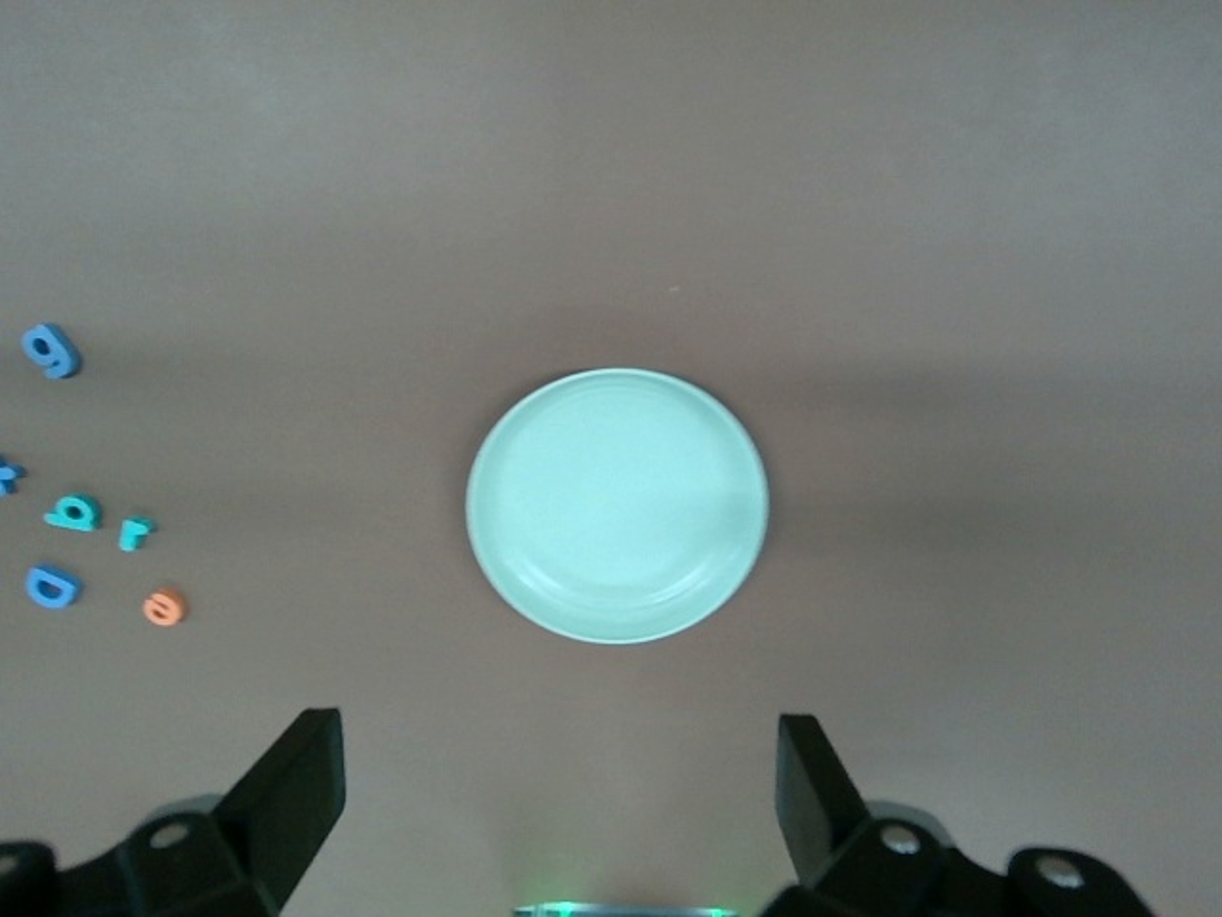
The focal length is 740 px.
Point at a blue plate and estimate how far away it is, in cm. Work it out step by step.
Pixel: (617, 491)
Opposite edges: (466, 506), (766, 506)
Size in the image = 766 - 466 = 300 px
Actual size ≈ 20.0 cm
Depth = focal length · actual size / size in the image = 740 · 20.0 / 300 = 49.3 cm
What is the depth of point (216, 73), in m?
0.431
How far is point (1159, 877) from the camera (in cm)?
62.5
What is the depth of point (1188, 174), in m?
0.445
